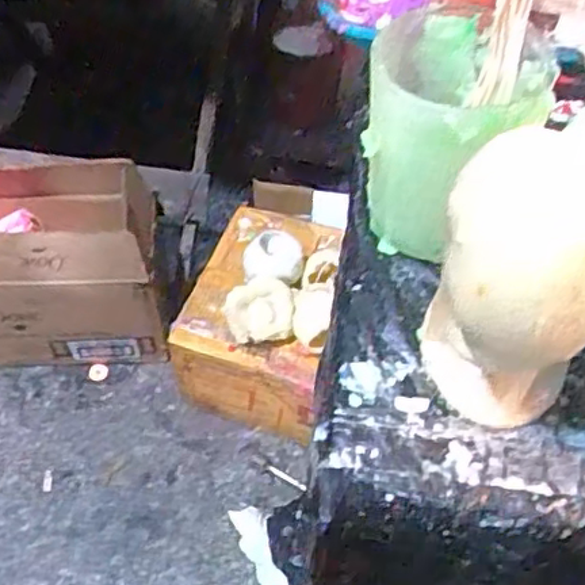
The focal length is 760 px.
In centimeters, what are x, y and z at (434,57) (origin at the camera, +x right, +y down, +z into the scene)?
(6.3, -10.5, 34.1)

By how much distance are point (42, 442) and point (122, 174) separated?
1.344ft

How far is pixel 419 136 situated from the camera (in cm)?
30.2

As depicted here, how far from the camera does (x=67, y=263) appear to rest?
1.001 metres

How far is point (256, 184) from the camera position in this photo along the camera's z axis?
1.293 meters

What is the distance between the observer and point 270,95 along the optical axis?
4.962ft

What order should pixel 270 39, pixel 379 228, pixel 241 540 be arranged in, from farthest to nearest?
pixel 270 39
pixel 241 540
pixel 379 228

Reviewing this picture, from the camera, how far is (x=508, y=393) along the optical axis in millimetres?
308

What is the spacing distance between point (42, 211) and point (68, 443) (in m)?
0.348

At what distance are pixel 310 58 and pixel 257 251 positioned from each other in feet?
1.643

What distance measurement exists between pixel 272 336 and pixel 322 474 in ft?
2.237

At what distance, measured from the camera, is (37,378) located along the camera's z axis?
1176 millimetres

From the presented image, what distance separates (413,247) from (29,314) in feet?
2.739

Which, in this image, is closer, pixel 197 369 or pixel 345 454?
pixel 345 454

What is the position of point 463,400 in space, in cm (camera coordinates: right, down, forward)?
(7.0, 4.4, 31.2)

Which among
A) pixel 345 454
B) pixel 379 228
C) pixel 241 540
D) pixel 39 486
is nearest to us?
pixel 345 454

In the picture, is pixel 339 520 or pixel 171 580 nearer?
pixel 339 520

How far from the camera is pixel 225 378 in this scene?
102.1 centimetres

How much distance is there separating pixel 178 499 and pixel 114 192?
0.449 m

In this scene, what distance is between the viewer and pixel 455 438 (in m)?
0.304

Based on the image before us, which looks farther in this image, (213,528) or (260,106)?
(260,106)

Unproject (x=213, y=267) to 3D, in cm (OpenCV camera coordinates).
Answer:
(-11.5, -3.6, 110.0)

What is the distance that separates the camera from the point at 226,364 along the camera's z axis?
0.996 m
